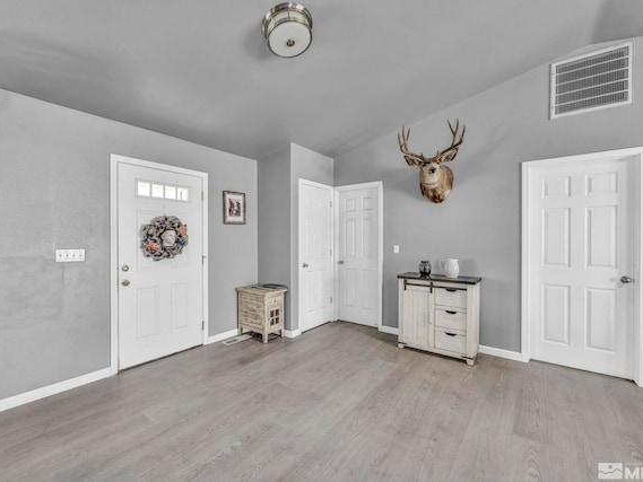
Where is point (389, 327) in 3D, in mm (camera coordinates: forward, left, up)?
(4292, -916, -1193)

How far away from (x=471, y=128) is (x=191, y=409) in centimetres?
401

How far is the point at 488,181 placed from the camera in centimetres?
358

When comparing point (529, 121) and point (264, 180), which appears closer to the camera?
point (529, 121)

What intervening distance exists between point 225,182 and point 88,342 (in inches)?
89.2

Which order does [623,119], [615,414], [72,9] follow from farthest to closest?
[623,119] > [615,414] > [72,9]

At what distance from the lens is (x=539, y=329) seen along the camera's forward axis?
3.41 m

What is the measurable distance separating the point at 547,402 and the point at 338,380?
5.53 feet

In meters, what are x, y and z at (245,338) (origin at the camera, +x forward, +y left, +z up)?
(3.99, 1.00, -1.27)

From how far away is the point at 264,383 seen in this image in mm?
2799

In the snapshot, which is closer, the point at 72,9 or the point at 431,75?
the point at 72,9

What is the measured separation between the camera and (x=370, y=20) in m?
2.34

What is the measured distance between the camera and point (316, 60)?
2.66 m

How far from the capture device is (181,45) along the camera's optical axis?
220cm

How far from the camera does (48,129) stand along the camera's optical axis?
2454 mm

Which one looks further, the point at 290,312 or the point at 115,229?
the point at 290,312

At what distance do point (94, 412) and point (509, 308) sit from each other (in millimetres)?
4006

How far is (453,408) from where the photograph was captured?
247cm

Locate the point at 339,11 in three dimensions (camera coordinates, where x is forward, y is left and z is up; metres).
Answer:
(2.20, -0.12, 1.63)

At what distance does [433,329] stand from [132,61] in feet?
12.3

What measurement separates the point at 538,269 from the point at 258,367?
3111 mm

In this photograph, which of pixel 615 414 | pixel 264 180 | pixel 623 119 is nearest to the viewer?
pixel 615 414

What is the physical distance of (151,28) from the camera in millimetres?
2002
